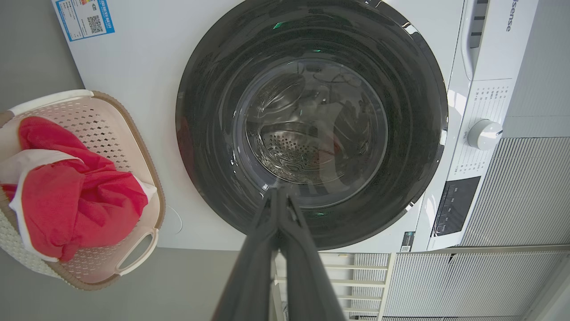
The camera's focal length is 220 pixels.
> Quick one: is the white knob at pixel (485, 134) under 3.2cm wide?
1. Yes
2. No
2
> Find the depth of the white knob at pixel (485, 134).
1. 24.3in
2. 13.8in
2
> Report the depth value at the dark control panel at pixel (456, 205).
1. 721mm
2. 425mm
2
